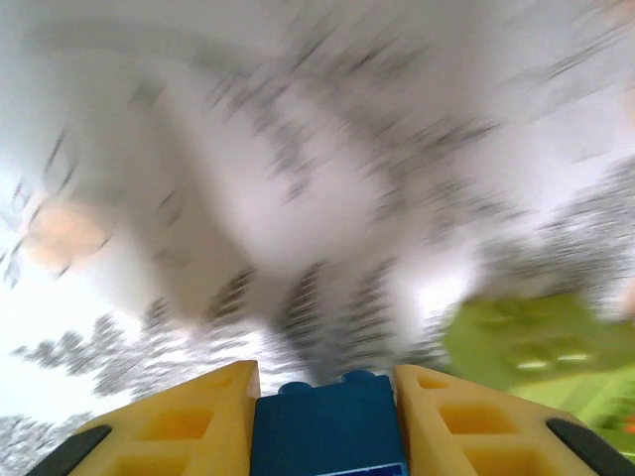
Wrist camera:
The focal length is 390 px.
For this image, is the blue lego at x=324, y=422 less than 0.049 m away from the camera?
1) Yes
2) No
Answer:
2)
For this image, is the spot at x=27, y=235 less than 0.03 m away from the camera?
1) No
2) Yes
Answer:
1)
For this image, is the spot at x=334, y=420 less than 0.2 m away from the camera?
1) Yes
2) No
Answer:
1)
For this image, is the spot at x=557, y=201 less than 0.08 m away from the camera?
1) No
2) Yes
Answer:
1)
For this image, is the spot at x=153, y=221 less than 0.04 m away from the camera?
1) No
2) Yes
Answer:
1)
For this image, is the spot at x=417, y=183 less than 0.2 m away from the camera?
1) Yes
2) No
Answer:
1)
